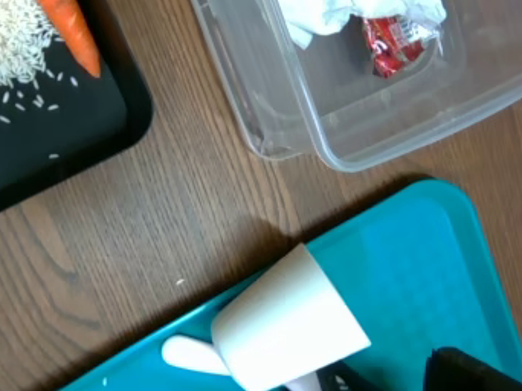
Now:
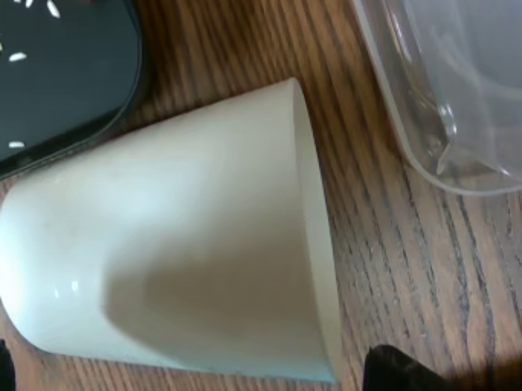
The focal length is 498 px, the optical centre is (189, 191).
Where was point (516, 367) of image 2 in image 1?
[299, 237]
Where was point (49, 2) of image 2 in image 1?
[72, 78]
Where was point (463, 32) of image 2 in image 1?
[265, 92]
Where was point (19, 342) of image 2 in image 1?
[54, 272]
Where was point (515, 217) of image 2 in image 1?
[292, 170]
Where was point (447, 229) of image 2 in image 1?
[267, 179]
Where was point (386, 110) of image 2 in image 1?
[238, 127]
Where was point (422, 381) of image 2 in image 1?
on the gripper
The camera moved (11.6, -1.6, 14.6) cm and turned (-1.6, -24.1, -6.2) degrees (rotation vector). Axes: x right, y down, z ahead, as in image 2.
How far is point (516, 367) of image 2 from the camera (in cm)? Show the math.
Match in image 1: (299, 237)
Lens distortion: too large to triangulate
Estimated depth ≈ 16.4 cm
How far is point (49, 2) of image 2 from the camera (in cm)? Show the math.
Match in image 1: (72, 78)
Lens distortion: small
With the camera's turn undone = (72, 78) rotated by (1.6, 24.1, 6.2) degrees = (298, 63)
Disparity in x = 298 - 49 = 249 px
Pixels from centre = 298 - 189 = 109 px
Depth = (focal length × move right - pixels from centre × move ahead) / disparity = (498 × 11.6 - 109 × 14.6) / 249 = (5776.8 - 1591.4) / 249 = 4185.4 / 249 = 16.8 cm
